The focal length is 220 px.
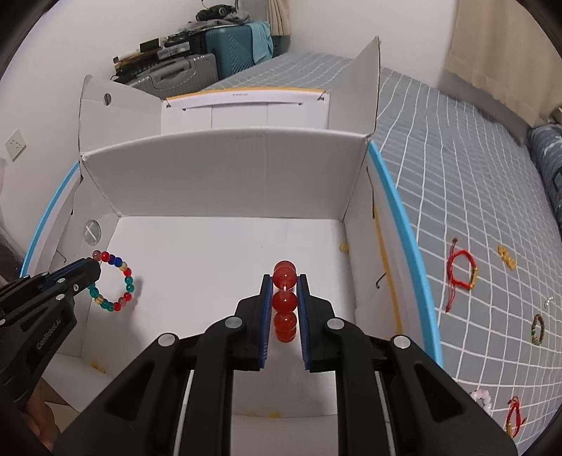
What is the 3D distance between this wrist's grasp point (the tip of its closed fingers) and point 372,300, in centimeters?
7.9

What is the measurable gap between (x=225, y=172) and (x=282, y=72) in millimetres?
775

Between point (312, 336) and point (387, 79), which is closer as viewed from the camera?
point (312, 336)

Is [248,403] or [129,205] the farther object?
[129,205]

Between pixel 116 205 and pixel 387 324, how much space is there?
348 millimetres

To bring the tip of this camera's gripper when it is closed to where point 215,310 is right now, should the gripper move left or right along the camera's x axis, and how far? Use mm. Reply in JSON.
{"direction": "left", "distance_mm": 72}

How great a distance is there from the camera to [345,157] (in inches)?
7.46

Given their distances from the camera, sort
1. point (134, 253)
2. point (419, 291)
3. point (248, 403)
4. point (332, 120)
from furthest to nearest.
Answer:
point (332, 120) > point (134, 253) > point (248, 403) > point (419, 291)

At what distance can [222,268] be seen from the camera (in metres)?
0.222

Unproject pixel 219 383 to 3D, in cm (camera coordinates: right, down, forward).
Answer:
(-1.8, 4.2, 4.6)

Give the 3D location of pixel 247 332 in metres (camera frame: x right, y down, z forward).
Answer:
(-0.015, 0.039, 0.073)

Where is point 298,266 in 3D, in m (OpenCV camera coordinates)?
(0.012, 0.041, 0.227)

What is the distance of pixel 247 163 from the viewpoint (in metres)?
0.198

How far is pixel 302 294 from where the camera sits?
0.099 meters

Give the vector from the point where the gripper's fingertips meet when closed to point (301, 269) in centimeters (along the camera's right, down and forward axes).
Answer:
(1.4, 0.8, 9.5)

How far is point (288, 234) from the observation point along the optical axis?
0.251 metres

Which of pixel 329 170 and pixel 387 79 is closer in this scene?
pixel 329 170

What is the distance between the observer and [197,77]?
64.5 cm

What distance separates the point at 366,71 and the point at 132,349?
1.273ft

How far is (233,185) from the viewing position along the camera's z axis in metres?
0.220

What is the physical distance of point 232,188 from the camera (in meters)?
0.224

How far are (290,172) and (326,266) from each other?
4.16 inches

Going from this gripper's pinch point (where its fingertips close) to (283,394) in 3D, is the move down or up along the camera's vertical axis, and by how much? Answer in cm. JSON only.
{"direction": "down", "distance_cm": 11.1}

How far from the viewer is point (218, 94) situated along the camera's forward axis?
34.7 centimetres

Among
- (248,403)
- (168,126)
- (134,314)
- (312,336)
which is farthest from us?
(168,126)

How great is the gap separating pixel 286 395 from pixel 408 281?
143 millimetres

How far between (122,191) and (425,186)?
18.79 inches
